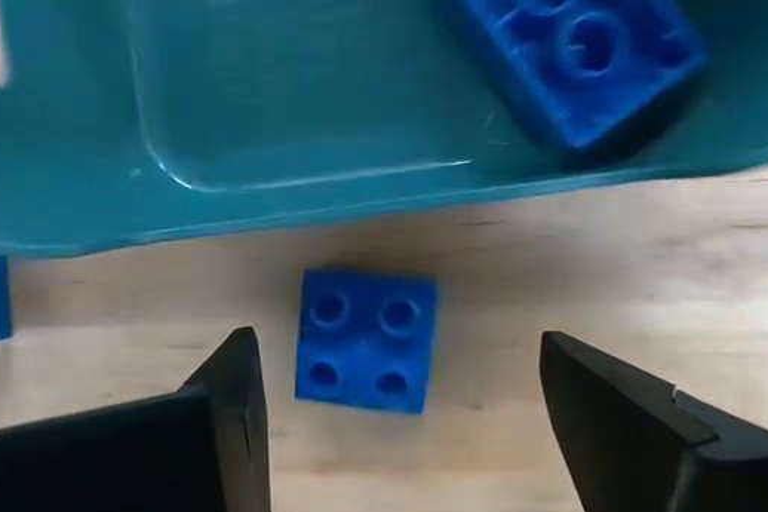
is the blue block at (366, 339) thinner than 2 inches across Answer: Yep
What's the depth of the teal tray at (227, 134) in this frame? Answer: The depth is 13.4 centimeters.
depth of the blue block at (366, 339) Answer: 12.0 centimeters, roughly.
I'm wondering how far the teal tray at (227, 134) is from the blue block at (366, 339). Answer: Close to 7.0 centimeters.
